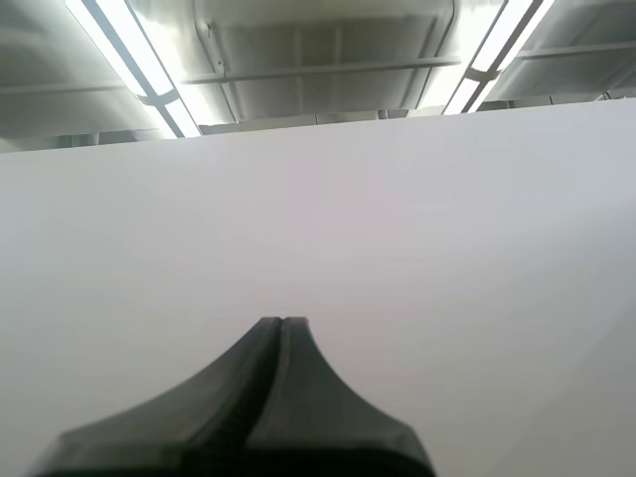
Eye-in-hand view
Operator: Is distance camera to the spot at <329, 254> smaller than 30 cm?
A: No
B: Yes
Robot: A
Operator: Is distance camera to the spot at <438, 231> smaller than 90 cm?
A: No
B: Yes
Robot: B
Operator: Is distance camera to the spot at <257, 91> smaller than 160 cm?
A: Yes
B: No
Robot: B
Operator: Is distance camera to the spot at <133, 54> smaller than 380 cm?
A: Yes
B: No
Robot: A
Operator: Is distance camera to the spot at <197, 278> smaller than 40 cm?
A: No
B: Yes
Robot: A
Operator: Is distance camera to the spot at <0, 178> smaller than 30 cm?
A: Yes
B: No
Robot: B
